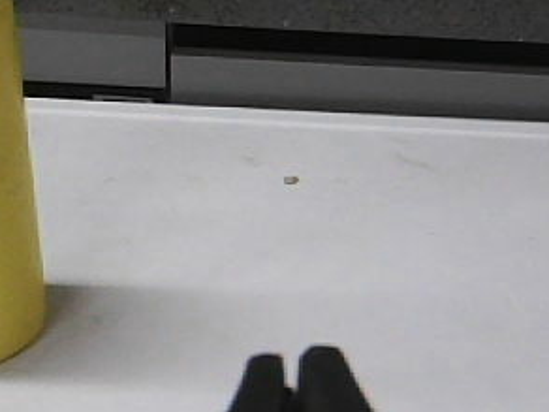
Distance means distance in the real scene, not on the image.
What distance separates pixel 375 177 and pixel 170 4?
0.162m

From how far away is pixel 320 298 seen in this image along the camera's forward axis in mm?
420

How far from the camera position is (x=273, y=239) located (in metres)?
0.460

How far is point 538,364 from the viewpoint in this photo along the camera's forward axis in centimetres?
38.5

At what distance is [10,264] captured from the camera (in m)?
0.357

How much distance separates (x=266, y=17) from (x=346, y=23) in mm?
49

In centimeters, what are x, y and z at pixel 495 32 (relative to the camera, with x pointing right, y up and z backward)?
(13.3, 10.4, -55.0)

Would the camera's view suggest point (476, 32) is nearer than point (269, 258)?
No

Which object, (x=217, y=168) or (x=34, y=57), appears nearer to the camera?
(x=217, y=168)

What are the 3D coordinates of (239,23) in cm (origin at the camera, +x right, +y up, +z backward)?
(-2.1, 11.0, -55.5)

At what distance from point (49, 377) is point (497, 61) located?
1.175 ft

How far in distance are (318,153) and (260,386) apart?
1.451ft

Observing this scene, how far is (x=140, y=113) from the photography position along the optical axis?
580 mm

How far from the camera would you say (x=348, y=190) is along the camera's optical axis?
1.657ft

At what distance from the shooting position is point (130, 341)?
389 millimetres

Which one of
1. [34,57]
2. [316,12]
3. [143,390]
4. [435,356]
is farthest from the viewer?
[34,57]

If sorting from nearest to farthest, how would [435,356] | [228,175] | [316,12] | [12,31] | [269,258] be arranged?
[12,31] < [435,356] < [269,258] < [228,175] < [316,12]

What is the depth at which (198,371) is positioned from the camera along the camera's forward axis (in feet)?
1.228

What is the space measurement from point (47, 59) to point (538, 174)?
31.2cm

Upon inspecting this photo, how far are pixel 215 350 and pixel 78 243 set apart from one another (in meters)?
0.105

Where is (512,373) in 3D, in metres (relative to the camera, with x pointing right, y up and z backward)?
(0.097, -0.068, -0.379)

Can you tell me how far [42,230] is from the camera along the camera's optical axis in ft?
1.517

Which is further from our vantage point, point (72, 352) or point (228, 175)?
point (228, 175)
